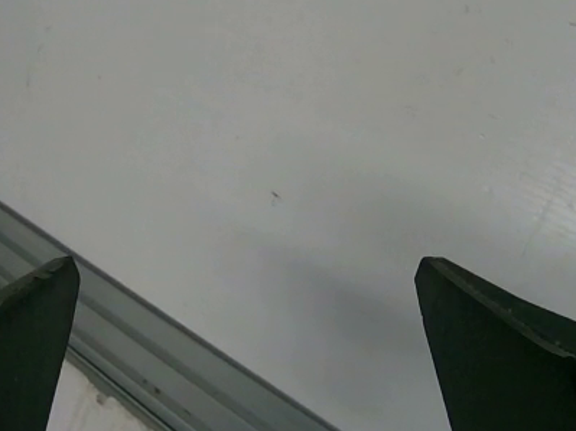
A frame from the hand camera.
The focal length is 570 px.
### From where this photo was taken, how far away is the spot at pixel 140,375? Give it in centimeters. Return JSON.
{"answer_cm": 43.9}

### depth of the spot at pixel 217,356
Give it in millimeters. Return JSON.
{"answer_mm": 408}

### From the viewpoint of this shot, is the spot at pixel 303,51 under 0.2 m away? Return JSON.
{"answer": false}

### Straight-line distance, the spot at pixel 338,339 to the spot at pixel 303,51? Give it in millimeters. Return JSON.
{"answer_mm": 195}

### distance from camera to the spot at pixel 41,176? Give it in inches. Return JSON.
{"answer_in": 20.0}

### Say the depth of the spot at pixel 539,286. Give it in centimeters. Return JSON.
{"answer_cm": 31.7}

